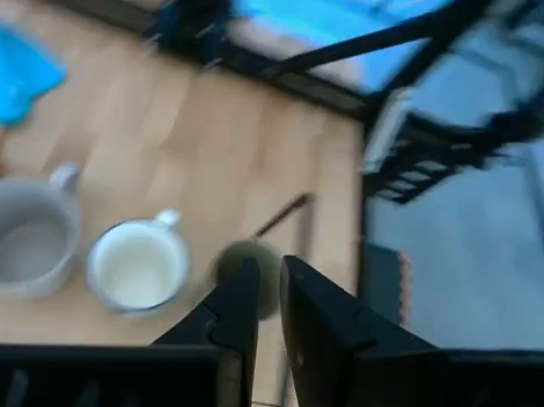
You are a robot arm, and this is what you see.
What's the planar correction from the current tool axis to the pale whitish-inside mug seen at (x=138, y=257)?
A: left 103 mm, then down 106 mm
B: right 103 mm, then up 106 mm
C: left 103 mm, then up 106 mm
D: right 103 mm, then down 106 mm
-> A
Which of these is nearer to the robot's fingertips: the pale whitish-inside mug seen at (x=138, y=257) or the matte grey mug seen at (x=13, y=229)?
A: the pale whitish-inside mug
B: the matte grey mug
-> A
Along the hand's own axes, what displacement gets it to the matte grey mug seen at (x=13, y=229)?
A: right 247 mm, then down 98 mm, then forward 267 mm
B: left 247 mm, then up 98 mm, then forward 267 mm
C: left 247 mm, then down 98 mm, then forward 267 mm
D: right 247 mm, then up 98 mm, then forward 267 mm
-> C
